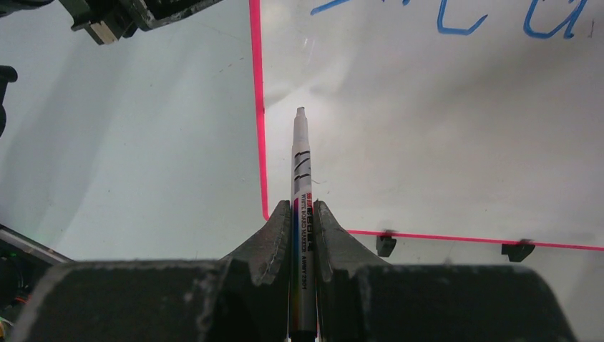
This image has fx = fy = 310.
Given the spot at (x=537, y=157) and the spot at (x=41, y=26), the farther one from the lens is the spot at (x=41, y=26).
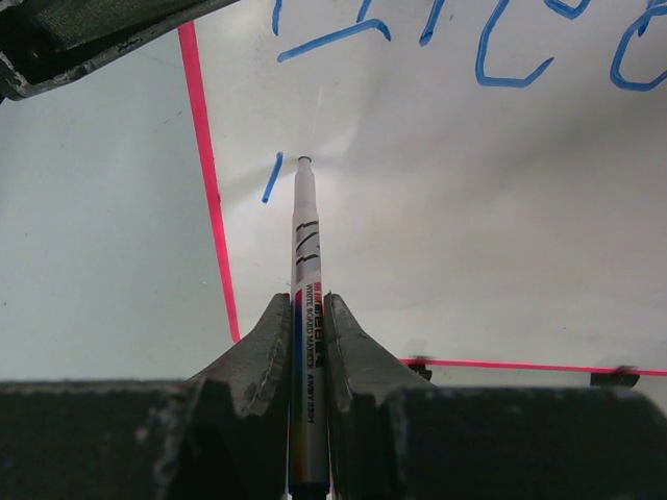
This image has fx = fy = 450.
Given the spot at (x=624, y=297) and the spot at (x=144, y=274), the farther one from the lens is the spot at (x=144, y=274).
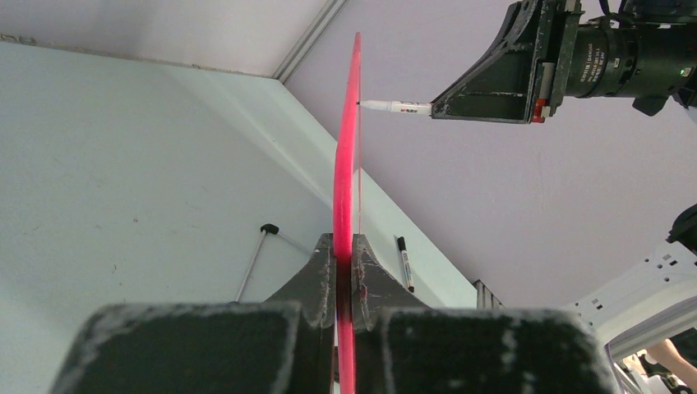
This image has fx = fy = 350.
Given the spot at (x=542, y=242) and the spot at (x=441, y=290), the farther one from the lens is the spot at (x=542, y=242).
